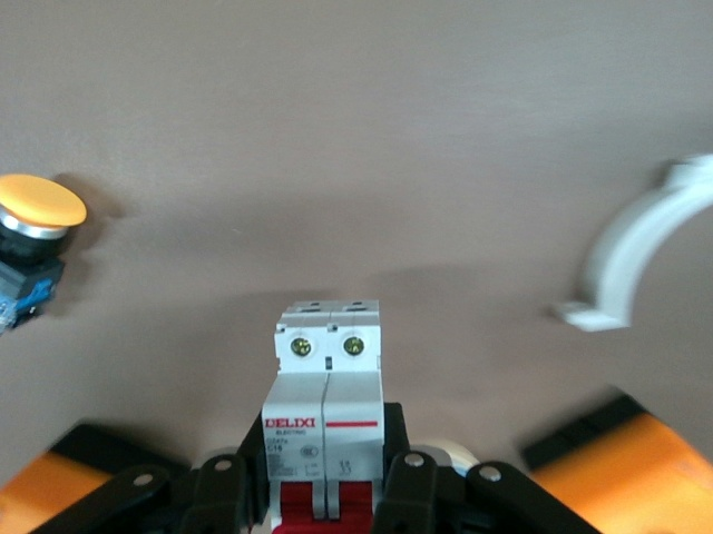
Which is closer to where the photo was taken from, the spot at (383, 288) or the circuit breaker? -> the circuit breaker
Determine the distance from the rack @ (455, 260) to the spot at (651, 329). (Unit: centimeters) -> I can't spot any rack.
